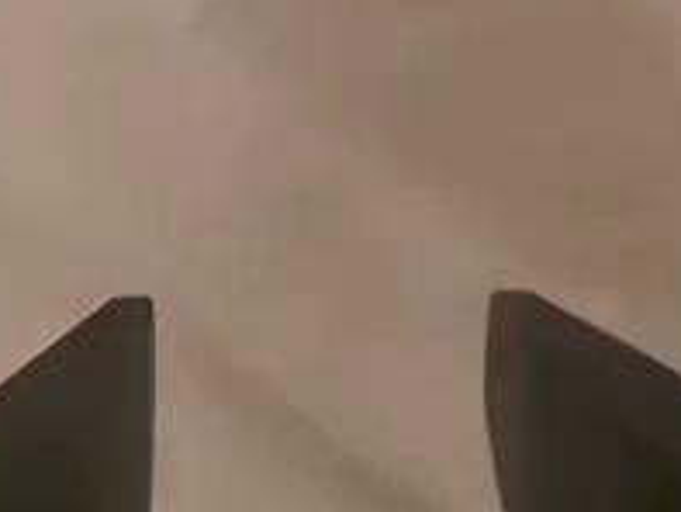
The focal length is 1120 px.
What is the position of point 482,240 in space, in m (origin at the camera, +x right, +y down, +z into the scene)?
(0.023, -0.003, 0.189)

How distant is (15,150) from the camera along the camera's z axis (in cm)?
20.0

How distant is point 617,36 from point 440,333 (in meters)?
0.056

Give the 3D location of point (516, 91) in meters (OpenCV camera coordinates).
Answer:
(0.028, -0.027, 0.185)

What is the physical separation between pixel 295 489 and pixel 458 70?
0.077m

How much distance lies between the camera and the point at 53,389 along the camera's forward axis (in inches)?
3.15

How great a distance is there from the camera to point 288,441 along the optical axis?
19.9cm

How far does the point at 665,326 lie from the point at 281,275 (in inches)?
2.46

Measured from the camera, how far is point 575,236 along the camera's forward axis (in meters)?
0.186

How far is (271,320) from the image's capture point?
197 mm

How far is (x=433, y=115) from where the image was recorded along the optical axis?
18.8 centimetres

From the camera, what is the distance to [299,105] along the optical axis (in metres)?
0.191

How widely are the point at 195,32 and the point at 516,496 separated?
11.6cm

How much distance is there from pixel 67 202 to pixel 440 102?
0.069 meters

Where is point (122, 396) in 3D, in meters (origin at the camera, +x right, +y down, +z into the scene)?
(-0.016, 0.010, 0.083)

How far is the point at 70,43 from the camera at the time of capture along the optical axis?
19.6 centimetres

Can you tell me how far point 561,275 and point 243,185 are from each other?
5.5cm

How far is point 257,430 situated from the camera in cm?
19.9
